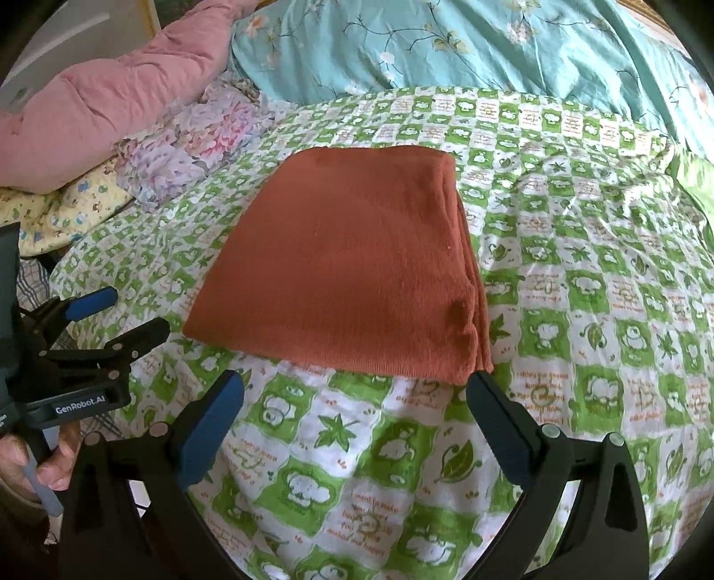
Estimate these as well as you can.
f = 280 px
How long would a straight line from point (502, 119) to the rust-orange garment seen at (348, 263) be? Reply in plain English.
Somewhere around 41 cm.

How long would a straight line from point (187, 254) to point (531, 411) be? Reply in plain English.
Somewhere around 40 cm.

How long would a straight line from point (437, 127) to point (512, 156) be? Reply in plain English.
Somewhere around 13 cm.

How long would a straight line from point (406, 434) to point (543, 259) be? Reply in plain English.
Somewhere around 18 cm.

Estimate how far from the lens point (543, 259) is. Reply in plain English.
Approximately 20 cm.

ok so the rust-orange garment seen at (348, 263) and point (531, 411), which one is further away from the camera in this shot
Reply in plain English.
The rust-orange garment seen at (348, 263) is deeper.

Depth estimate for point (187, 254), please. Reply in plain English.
Close to 32 cm.

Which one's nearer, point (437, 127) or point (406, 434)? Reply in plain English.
That's point (406, 434).

